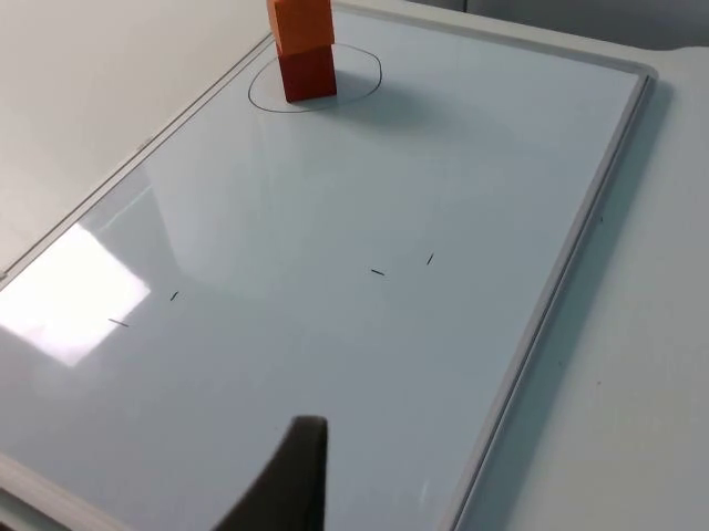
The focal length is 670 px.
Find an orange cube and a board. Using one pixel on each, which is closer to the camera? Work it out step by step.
Orange cube: at (301, 22), depth ≈ 58.9 cm
Board: at (350, 259), depth ≈ 51.1 cm
Compare the depths: 51.1 < 58.9
Closer to the camera: board
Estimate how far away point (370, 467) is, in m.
0.40
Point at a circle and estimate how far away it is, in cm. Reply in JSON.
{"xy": [358, 66], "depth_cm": 68.4}
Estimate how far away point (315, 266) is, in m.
0.51
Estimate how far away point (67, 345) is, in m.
0.47
